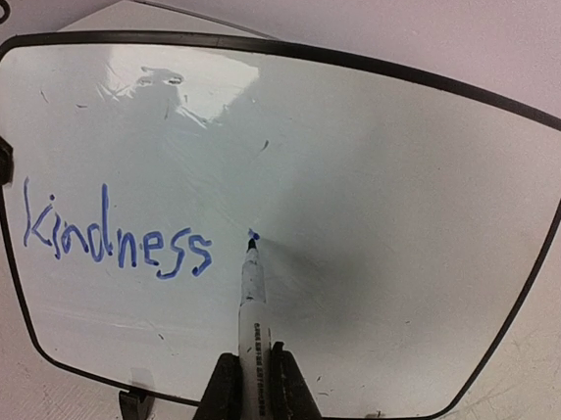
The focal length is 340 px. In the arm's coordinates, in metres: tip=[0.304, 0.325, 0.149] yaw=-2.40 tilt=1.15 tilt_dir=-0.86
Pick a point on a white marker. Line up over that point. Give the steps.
White marker: pixel (255, 346)
Going straight down, the gripper lands at: (261, 367)
Gap right in the picture ~ -0.002 m
Gap up in the picture ~ 0.003 m
Picture right, in the arm's axes = (cos(yaw), sin(yaw)) = (cos(-2.40), sin(-2.40)) = (-0.737, -0.675)
Picture up, in the arm's axes = (-sin(yaw), cos(yaw)) = (0.675, -0.737)
Move = gap right * picture right + gap up * picture up = -0.002 * (-0.737, -0.675) + 0.003 * (0.675, -0.737) = (0.003, -0.001) m
New position = tip + move = (0.304, 0.325) + (0.003, -0.001) = (0.307, 0.324) m
Distance to move = sqrt(0.003**2 + (-0.001)**2) = 0.003 m
Lined up already (within 0.02 m)? 0.003 < 0.02, so yes
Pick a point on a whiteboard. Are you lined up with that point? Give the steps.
Whiteboard: pixel (401, 191)
Going straight down, the gripper lands at: (261, 367)
Gap right in the picture ~ 0.057 m
Gap up in the picture ~ 0.062 m
Picture right, in the arm's axes = (cos(yaw), sin(yaw)) = (cos(-2.40), sin(-2.40)) = (-0.737, -0.675)
Picture up, in the arm's axes = (-sin(yaw), cos(yaw)) = (0.675, -0.737)
Move = gap right * picture right + gap up * picture up = 0.057 * (-0.737, -0.675) + 0.062 * (0.675, -0.737) = (0.000, -0.084) m
New position = tip + move = (0.304, 0.325) + (0.000, -0.084) = (0.304, 0.241) m
Distance to move = sqrt(0.000**2 + (-0.084)**2) = 0.084 m
Lined up (within 0.02 m)? 0.084 >= 0.02, so no
